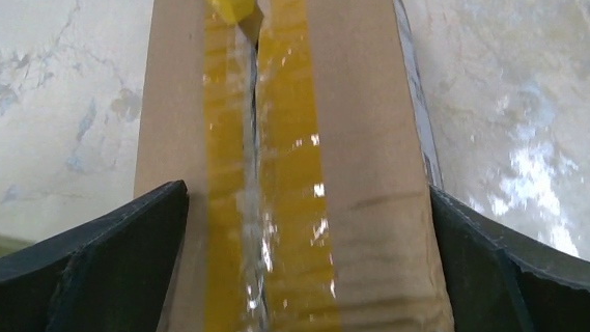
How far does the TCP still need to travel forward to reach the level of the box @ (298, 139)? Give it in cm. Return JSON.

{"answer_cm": 1.1}

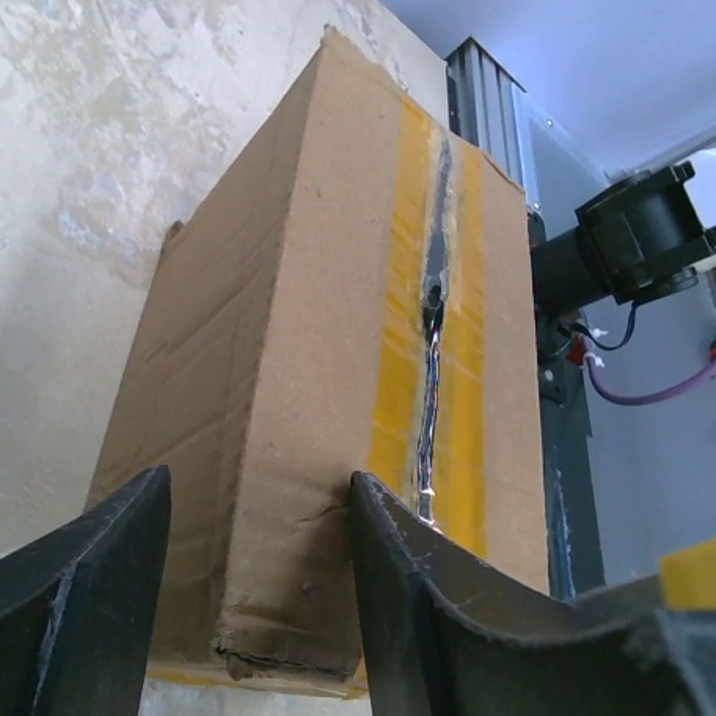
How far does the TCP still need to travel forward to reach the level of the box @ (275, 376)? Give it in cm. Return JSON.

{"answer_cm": 1.9}

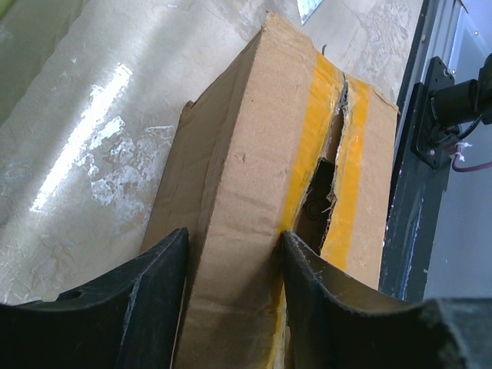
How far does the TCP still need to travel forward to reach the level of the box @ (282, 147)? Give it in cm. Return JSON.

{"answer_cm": 3.0}

